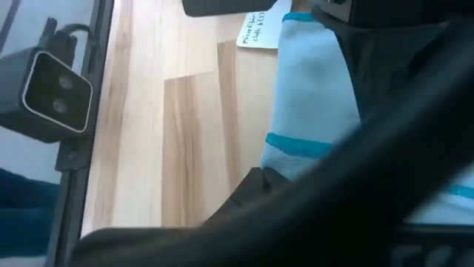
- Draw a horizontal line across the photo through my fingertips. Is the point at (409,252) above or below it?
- Below.
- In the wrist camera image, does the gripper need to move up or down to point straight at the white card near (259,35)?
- Up.
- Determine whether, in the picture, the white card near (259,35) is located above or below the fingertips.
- Above.
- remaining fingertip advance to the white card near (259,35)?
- ~10.5cm.
